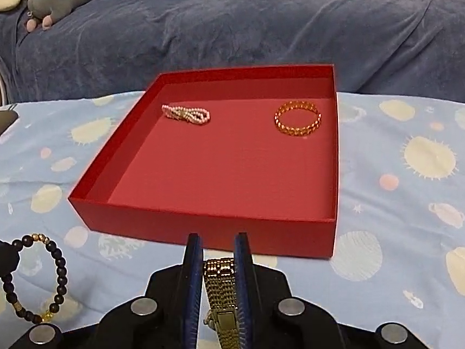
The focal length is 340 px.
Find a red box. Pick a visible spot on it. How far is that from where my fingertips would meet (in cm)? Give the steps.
Where the fingertips would meet: at (219, 247), depth ≈ 12.9 cm
Red box: at (163, 178), depth ≈ 36.8 cm
Ahead = object depth - fingertip depth = 36.8 - 12.9 = 23.9 cm
Right of the fingertips ≈ -6.0 cm
Down from the fingertips ≈ -1.0 cm
Total distance = sqrt(ahead^2 + right^2 + down^2) = sqrt(23.9^2 + (-6.0)^2 + (-1.0)^2) = 24.7 cm
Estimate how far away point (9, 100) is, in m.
1.193
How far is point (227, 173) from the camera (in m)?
0.353
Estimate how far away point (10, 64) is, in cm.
113.3
